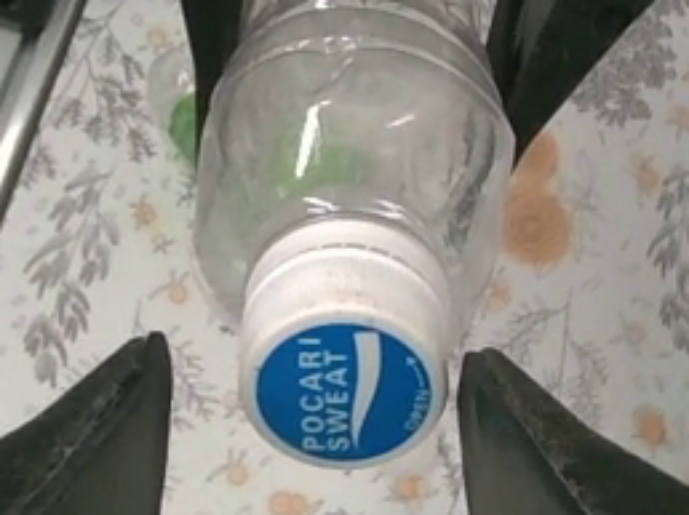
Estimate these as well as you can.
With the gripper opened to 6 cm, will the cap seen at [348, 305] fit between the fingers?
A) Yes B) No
A) Yes
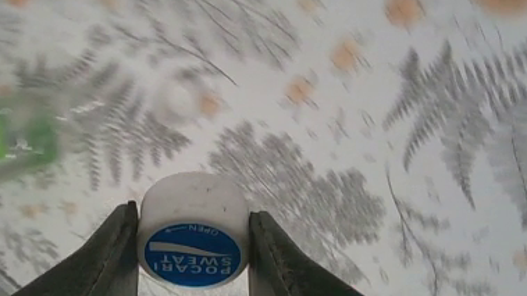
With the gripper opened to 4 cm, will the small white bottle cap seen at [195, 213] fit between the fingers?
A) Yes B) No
A) Yes
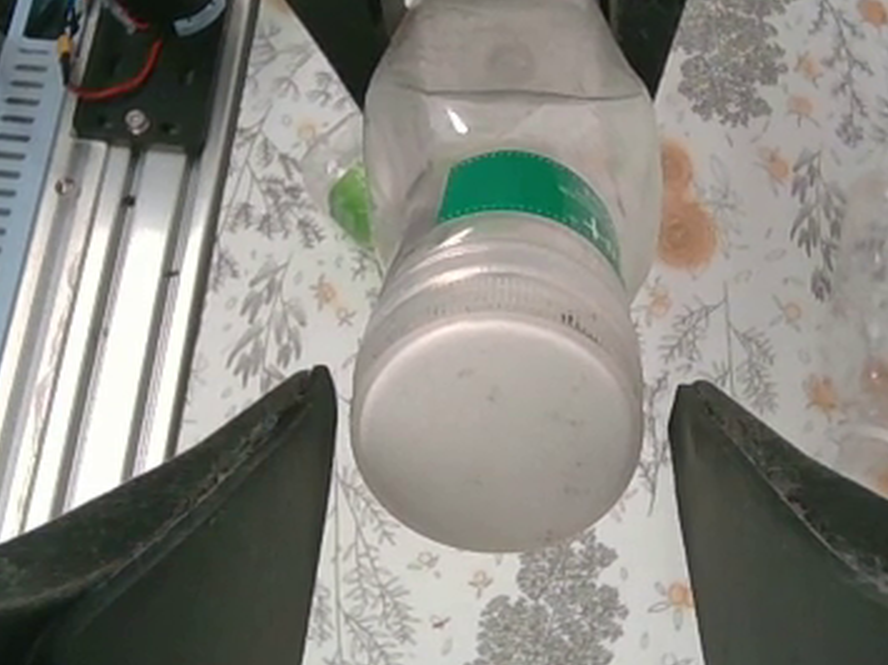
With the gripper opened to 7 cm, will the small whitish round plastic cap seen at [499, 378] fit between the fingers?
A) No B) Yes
B) Yes
